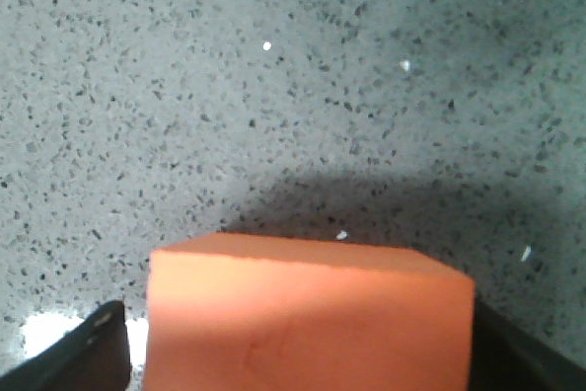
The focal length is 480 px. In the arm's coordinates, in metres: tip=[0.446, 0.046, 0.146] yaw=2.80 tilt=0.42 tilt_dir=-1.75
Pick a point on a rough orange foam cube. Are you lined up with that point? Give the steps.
Rough orange foam cube: pixel (289, 343)
Going straight down, the gripper lands at: (297, 334)
Gap right in the image ≈ 0.000 m
Gap up in the image ≈ 0.004 m
Image right, in the arm's axes = (cos(yaw), sin(yaw)) = (cos(2.80), sin(2.80)) = (-0.942, 0.335)
Image up, in the arm's axes = (-sin(yaw), cos(yaw)) = (-0.335, -0.942)
Move = gap right × image right + gap up × image up = 0.000 × (-0.942, 0.335) + 0.004 × (-0.335, -0.942) = (-0.001, -0.004) m
Target = tip + move = (0.446, 0.046) + (-0.001, -0.004) = (0.445, 0.042) m
Length of the move = √((-0.001)² + (-0.004)²) = 0.004 m
Lined up (within 0.02 m)? 0.004 < 0.02, so yes
